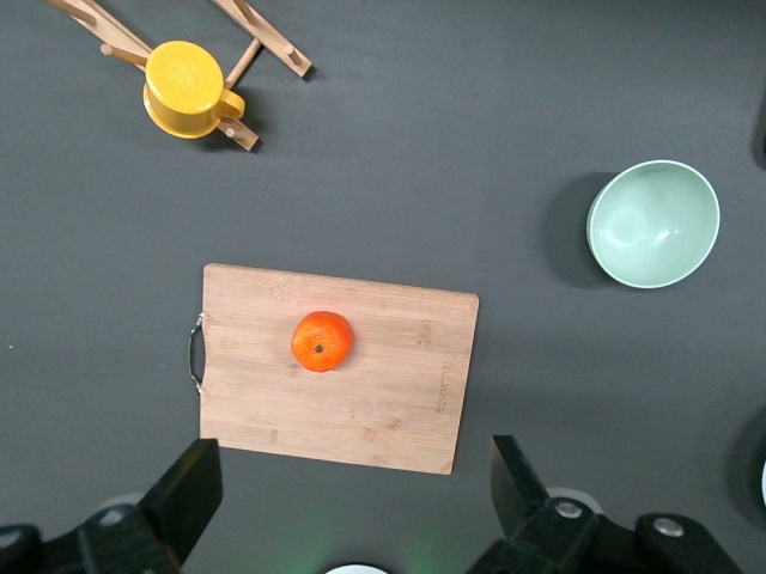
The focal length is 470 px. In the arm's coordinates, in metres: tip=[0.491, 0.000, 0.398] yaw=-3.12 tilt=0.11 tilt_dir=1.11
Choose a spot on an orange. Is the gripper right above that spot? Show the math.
Orange: at (323, 337)
Going straight down, the gripper lands at: (394, 284)
Gap right in the image: about -0.076 m
Gap up in the image: about -0.049 m
Image right, in the arm's axes = (cos(yaw), sin(yaw)) = (cos(-3.12), sin(-3.12)) = (-1.000, -0.022)
Image up, in the arm's axes = (-sin(yaw), cos(yaw)) = (0.022, -1.000)
Move = gap right * image right + gap up * image up = -0.076 * (-1.000, -0.022) + (-0.049) * (0.022, -1.000) = (0.075, 0.051) m
Goal = tip + move = (0.491, 0.000) + (0.075, 0.051) = (0.566, 0.051) m
Length of the move = sqrt(0.075^2 + 0.051^2) = 0.091 m
Lined up (within 0.02 m)? 0.091 >= 0.02, so no
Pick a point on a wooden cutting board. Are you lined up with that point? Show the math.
Wooden cutting board: at (387, 409)
Going straight down, the gripper lands at: (394, 284)
Gap right in the image: about -0.010 m
Gap up in the image: about -0.159 m
Image right, in the arm's axes = (cos(yaw), sin(yaw)) = (cos(-3.12), sin(-3.12)) = (-1.000, -0.022)
Image up, in the arm's axes = (-sin(yaw), cos(yaw)) = (0.022, -1.000)
Move = gap right * image right + gap up * image up = -0.010 * (-1.000, -0.022) + (-0.159) * (0.022, -1.000) = (0.007, 0.159) m
Goal = tip + move = (0.491, 0.000) + (0.007, 0.159) = (0.498, 0.159) m
Length of the move = sqrt(0.007^2 + 0.159^2) = 0.159 m
Lined up (within 0.02 m)? 0.159 >= 0.02, so no
